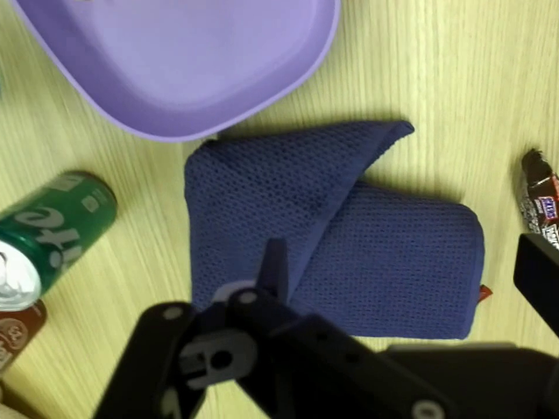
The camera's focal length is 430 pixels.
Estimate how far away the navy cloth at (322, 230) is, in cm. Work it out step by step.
Actual span ≈ 21.8 cm
Edge pixels: (190, 233), (481, 228)
Apparent span = √((481 - 190)² + (233 - 228)²) = 291 px
Distance from the camera = focal length · actual span / apparent span = 430 · 21.8 / 291 = 32.2 cm
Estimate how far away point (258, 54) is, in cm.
29.3
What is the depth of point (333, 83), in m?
0.302
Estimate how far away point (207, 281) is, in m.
0.354
